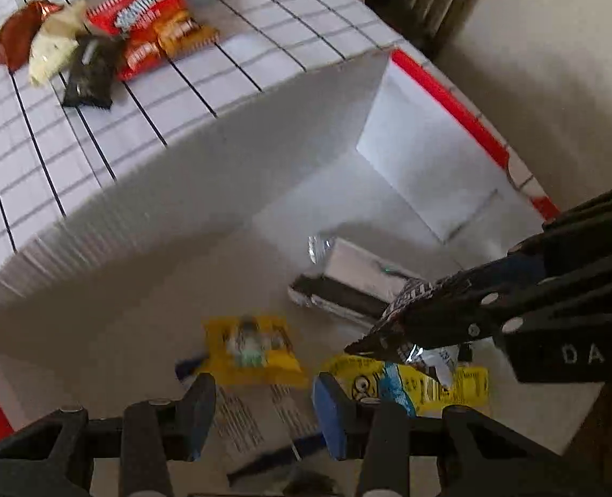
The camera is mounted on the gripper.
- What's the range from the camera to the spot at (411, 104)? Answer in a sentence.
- In this image, the depth of the spot at (411, 104) is roughly 23.4 cm.
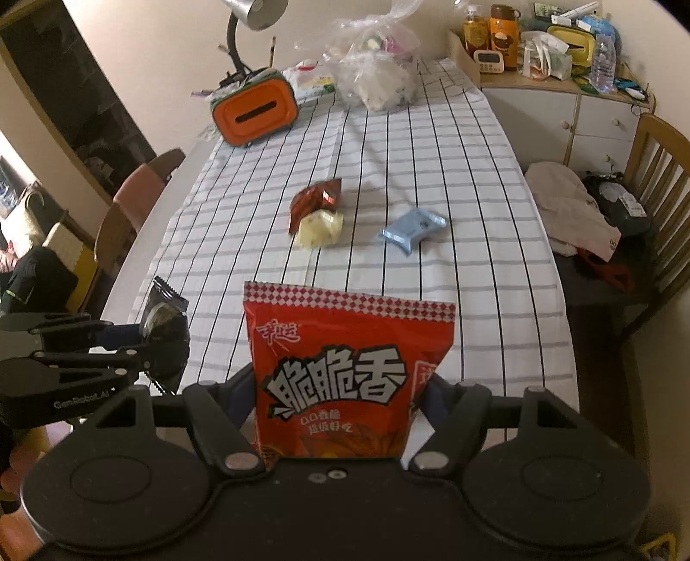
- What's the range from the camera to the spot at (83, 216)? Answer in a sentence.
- In this image, the depth of the spot at (83, 216) is roughly 157.8 cm.
